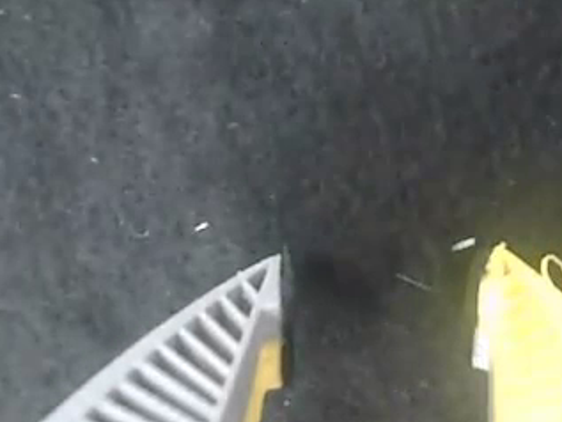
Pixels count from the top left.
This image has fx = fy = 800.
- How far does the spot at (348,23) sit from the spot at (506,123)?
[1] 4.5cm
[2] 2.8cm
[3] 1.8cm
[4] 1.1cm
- [2] 2.8cm
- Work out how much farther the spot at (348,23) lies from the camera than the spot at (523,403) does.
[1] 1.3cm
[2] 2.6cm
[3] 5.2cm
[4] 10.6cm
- [2] 2.6cm
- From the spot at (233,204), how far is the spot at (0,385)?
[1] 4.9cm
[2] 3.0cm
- [1] 4.9cm
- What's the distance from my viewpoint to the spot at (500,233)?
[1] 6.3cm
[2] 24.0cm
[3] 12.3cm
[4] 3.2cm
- [3] 12.3cm
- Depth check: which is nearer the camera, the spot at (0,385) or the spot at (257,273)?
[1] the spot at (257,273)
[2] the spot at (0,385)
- [1] the spot at (257,273)
